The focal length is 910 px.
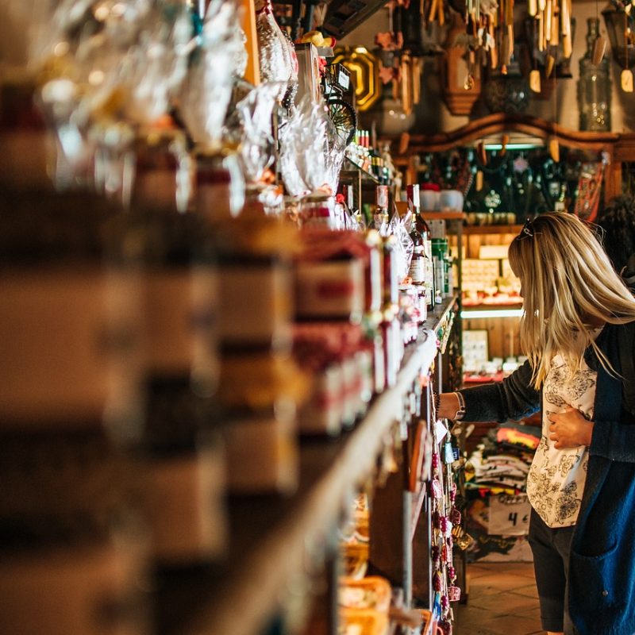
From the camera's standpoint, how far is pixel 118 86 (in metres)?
0.77

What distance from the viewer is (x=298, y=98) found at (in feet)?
5.68

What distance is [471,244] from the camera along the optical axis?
693 cm

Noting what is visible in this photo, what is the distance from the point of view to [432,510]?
2678 millimetres

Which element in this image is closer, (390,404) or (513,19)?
(390,404)

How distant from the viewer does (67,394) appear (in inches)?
18.0

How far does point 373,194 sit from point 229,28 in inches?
88.3

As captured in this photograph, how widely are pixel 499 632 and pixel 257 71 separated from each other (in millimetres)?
3852

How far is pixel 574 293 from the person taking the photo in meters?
2.82

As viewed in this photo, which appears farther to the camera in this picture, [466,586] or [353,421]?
[466,586]

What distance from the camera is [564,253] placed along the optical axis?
2.82 m

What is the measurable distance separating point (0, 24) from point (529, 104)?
685cm

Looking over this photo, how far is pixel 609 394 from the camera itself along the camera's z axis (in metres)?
2.72

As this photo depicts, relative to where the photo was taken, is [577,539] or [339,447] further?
[577,539]

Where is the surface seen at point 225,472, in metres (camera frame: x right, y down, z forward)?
(-0.07, 0.11, 0.67)

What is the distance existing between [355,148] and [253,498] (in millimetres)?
2177

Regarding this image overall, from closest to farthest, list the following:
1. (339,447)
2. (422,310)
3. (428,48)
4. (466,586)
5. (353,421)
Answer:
(339,447)
(353,421)
(422,310)
(466,586)
(428,48)

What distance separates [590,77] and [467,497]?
3.43 metres

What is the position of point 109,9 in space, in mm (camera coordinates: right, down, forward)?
(-188, -277, 823)

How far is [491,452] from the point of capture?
5902mm

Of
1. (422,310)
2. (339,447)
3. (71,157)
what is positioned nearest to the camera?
(71,157)

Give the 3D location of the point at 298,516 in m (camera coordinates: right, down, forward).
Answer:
(-0.01, 0.13, 0.60)

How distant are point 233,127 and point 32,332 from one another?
2.58 ft
